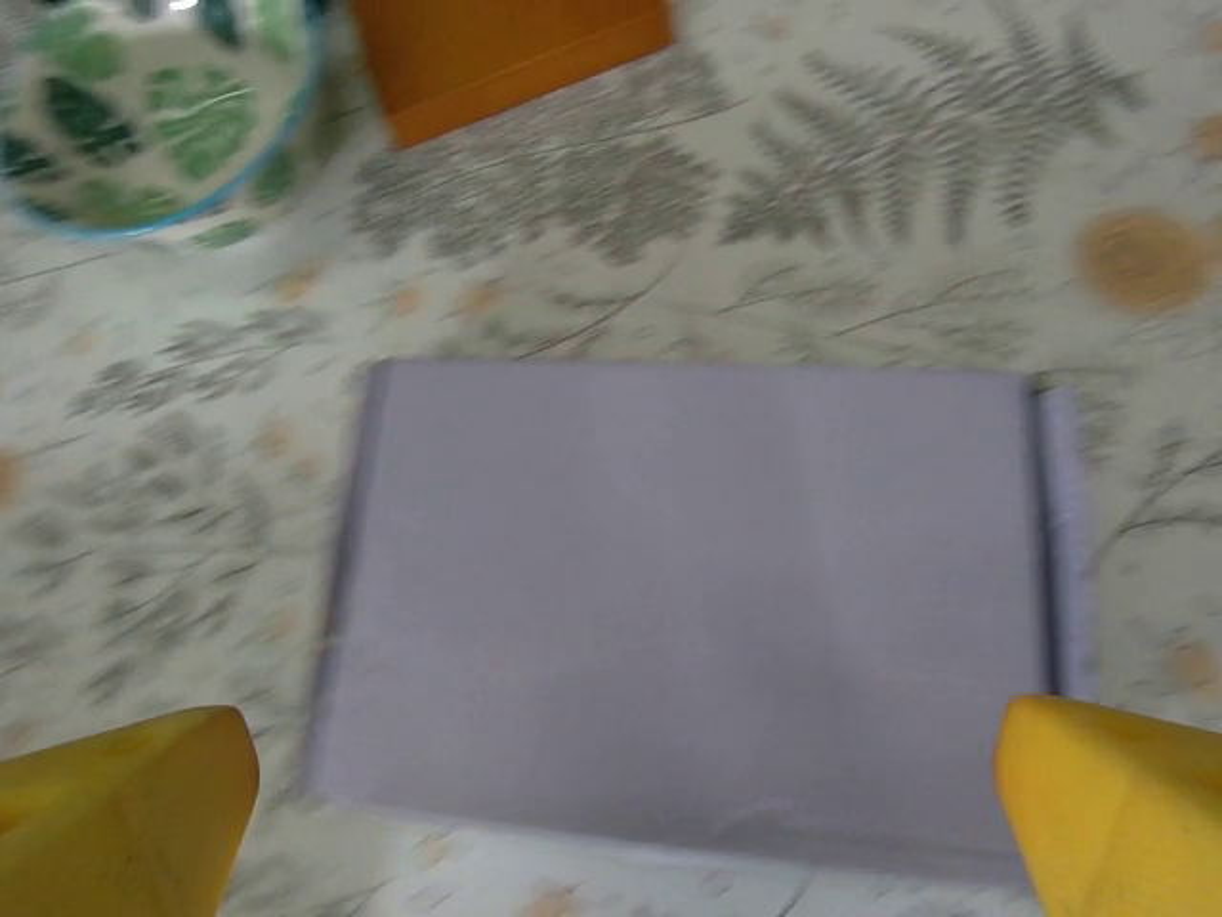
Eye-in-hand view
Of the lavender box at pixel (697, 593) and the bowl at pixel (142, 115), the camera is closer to the lavender box.
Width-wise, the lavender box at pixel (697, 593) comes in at 0.13 metres.
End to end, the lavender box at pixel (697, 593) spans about 0.20 metres.
